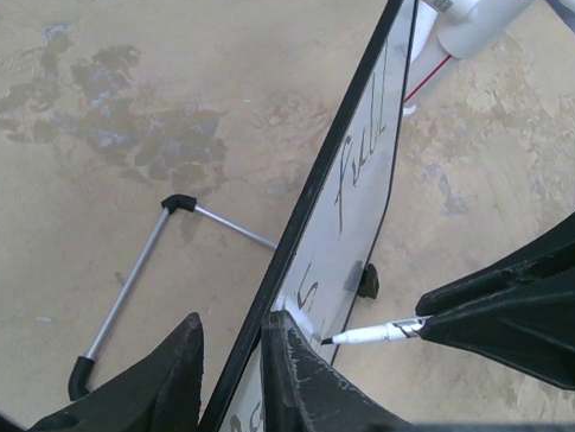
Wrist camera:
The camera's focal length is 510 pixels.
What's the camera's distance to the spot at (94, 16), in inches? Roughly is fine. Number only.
16
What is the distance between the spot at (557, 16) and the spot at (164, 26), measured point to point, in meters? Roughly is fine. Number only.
0.50
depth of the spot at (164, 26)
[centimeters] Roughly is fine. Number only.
43
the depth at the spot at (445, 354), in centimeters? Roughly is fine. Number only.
41
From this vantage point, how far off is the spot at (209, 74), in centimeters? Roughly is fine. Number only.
43
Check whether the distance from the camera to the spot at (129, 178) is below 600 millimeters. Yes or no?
Yes
